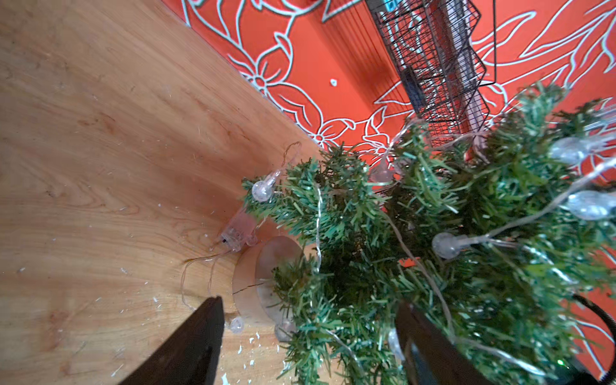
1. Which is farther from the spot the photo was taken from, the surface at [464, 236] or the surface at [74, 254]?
the surface at [74, 254]
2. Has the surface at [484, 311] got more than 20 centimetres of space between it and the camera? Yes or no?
no
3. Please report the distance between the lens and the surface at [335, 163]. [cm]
19.2 centimetres
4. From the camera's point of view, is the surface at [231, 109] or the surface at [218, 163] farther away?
the surface at [231, 109]
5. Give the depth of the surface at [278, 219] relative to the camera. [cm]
20.6 centimetres
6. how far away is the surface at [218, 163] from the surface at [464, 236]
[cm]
31.7 centimetres
